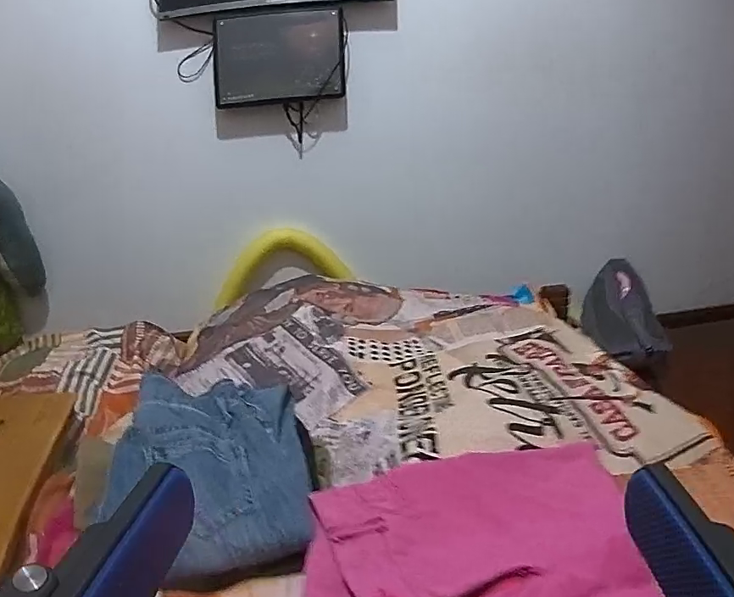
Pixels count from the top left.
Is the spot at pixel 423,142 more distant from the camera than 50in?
Yes
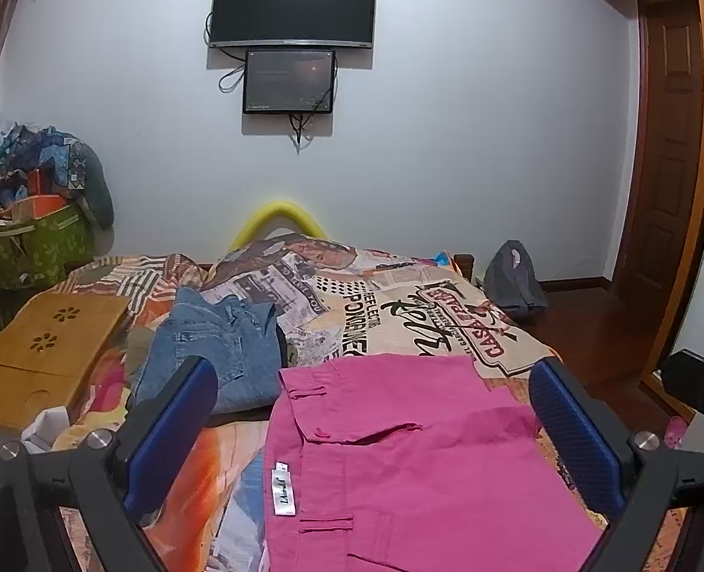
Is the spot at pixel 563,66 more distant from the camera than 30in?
Yes
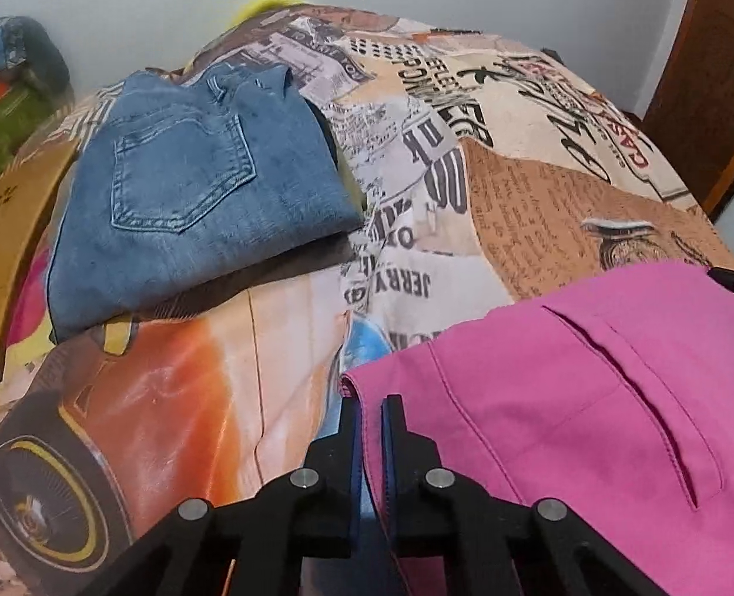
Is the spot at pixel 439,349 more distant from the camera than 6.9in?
No
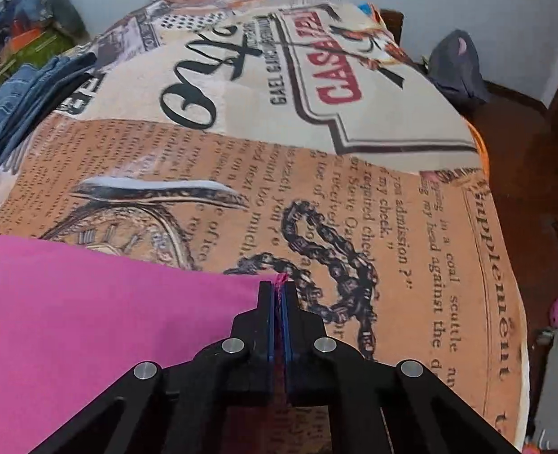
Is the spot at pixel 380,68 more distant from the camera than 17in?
No
